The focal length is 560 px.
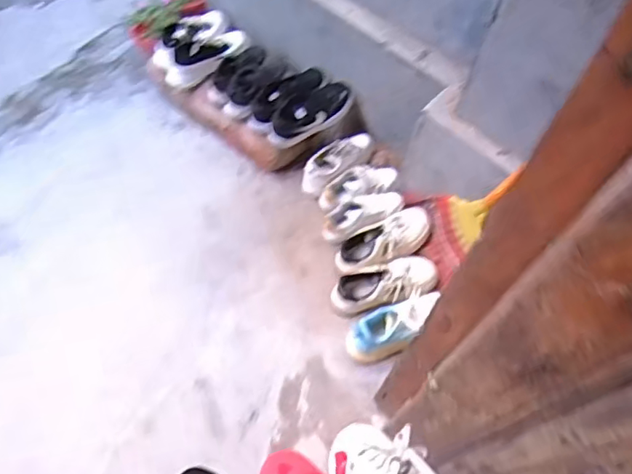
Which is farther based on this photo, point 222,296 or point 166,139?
point 166,139

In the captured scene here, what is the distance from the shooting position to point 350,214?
4.618 ft

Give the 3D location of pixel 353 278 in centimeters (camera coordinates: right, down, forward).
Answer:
(8.7, 9.9, 132.3)

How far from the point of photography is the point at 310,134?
1.500 metres

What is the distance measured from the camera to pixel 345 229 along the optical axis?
1.396 metres

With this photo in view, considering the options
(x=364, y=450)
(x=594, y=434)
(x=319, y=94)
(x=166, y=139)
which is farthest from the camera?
(x=166, y=139)

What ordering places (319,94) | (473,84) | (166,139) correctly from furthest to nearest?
1. (166,139)
2. (319,94)
3. (473,84)

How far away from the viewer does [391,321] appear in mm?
1252

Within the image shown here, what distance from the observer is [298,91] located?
4.776 feet

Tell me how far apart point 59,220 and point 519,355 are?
4.290 feet

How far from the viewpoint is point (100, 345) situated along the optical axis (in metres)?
1.262

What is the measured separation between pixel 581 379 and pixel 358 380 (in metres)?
0.819

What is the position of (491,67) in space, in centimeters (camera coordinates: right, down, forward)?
(34.7, -33.7, 111.7)

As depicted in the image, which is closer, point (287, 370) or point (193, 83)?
point (287, 370)

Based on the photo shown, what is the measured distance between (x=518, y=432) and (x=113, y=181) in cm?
126.4

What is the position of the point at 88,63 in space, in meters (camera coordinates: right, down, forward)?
(-0.812, -0.618, 1.950)

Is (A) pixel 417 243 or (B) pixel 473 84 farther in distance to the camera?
(A) pixel 417 243

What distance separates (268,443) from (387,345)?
334 mm

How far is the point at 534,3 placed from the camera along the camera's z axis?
97.0 cm

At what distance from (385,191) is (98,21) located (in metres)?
1.359

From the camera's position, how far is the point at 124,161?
160.7 centimetres

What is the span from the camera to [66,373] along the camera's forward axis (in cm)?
122.7

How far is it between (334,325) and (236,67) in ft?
2.511
